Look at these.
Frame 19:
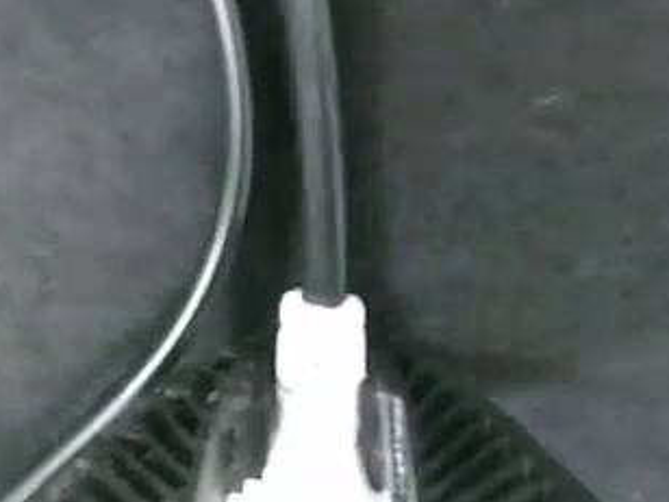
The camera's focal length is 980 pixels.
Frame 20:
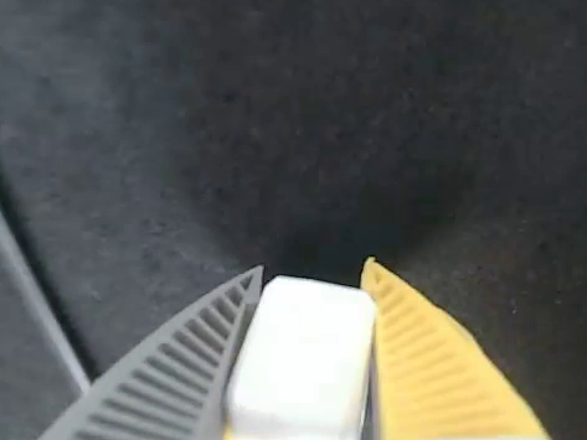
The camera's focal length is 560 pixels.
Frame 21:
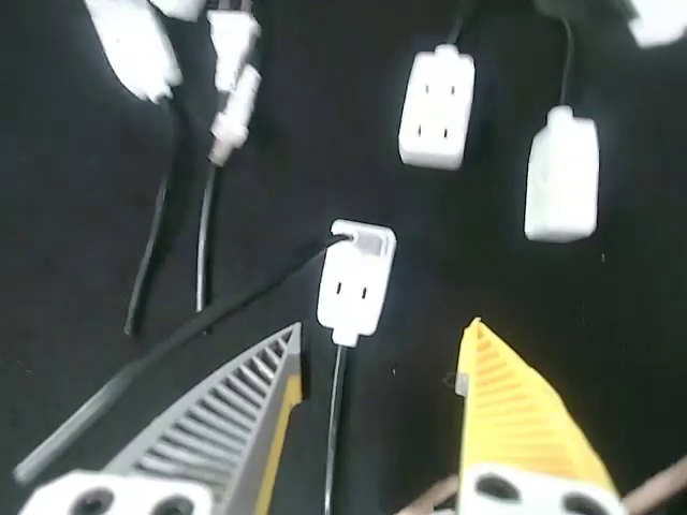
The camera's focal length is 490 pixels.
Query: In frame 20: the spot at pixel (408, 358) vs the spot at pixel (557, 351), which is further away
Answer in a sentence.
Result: The spot at pixel (557, 351) lies farther out.
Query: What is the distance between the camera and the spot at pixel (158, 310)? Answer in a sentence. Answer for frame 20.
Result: That's 132 millimeters.
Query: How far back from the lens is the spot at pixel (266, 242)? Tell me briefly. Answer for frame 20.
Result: Maybe 123 millimeters.
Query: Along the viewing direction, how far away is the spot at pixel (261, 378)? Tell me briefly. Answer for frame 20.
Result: 97 millimeters from the camera.
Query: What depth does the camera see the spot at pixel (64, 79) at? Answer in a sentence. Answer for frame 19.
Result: The camera is 102 millimeters from the spot at pixel (64, 79).
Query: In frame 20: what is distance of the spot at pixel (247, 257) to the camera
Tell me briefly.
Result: 125 millimeters.
